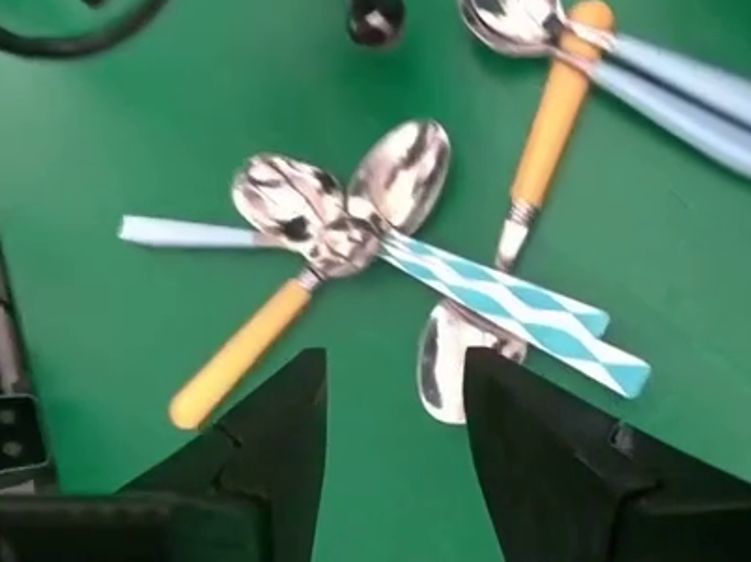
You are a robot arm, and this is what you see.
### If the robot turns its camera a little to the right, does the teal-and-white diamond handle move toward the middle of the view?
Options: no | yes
yes

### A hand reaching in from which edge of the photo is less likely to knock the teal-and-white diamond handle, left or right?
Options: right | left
left

